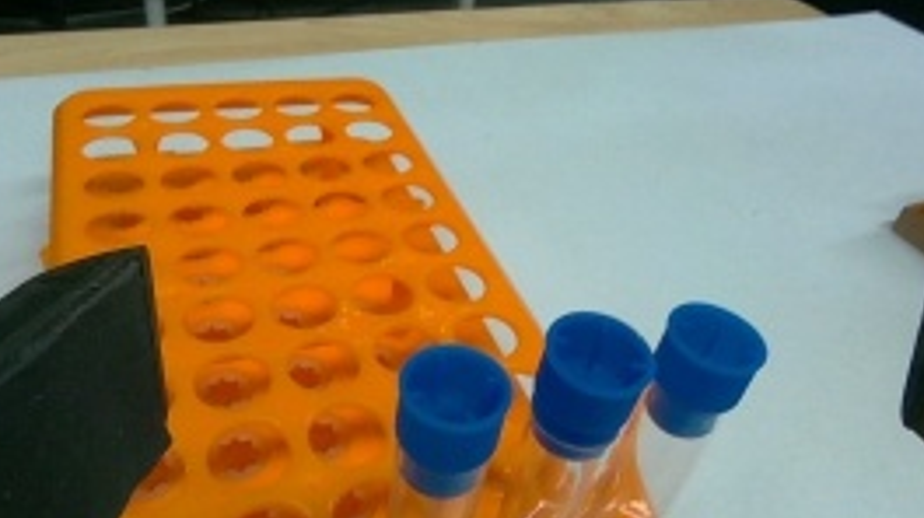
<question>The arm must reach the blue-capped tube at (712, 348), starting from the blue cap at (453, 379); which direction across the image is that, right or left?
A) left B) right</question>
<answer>B</answer>
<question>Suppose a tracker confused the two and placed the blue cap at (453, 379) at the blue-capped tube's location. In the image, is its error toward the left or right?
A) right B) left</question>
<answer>A</answer>
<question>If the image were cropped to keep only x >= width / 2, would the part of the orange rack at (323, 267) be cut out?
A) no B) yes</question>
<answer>B</answer>
